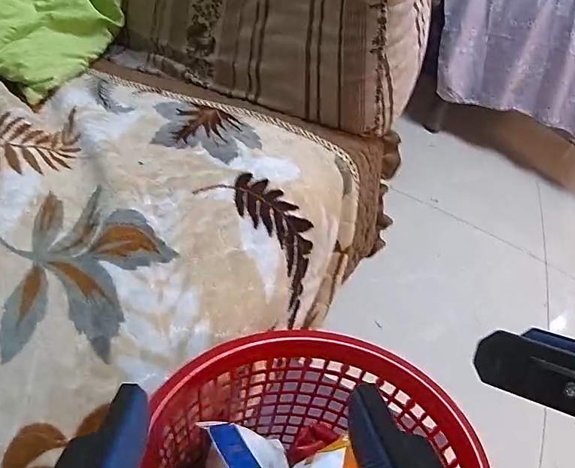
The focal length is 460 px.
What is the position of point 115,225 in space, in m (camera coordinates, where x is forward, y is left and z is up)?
(0.334, 0.129, 0.008)

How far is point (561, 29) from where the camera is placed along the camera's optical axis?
1.318 m

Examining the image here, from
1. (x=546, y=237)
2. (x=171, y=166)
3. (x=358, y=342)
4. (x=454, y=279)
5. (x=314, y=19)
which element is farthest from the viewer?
(x=546, y=237)

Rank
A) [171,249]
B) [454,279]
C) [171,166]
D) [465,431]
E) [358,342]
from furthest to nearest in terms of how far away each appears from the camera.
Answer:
[454,279], [171,166], [171,249], [358,342], [465,431]

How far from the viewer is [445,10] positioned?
1.483 m

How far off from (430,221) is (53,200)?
1061mm

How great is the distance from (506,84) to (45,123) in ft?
5.216

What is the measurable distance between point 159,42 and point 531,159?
1.735m

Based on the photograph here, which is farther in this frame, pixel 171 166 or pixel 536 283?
pixel 536 283

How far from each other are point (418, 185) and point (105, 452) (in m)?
1.387

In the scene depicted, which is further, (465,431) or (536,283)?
(536,283)

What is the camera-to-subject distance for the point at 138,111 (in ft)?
1.684

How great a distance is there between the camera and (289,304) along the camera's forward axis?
38.8 centimetres

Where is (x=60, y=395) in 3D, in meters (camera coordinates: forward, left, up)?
(0.228, 0.128, -0.090)

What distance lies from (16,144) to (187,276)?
243 millimetres

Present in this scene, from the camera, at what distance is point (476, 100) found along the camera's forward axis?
5.361 ft

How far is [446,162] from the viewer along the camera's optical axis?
1565 millimetres

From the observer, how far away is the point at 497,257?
117.6 cm

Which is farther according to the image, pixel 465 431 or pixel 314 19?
pixel 314 19

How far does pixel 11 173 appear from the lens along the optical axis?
14.39 inches

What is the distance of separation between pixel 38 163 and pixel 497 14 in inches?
62.66

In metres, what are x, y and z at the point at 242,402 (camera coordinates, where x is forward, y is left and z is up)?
(0.287, 0.028, -0.110)

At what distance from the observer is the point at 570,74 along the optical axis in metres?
1.385
